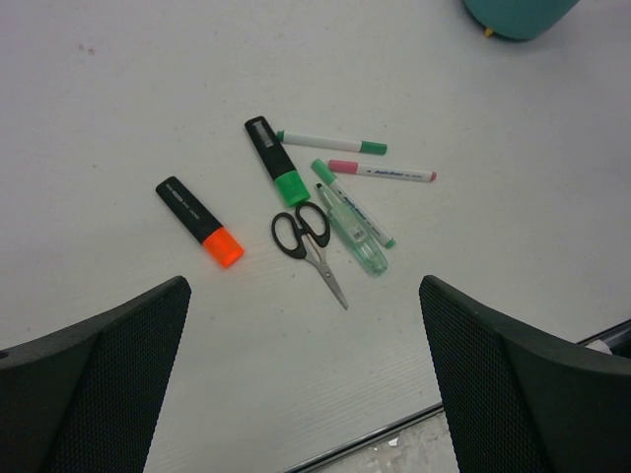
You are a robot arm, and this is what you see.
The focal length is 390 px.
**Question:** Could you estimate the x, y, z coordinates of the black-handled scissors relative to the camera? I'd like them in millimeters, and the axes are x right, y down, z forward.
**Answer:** (-21, -10, 390)

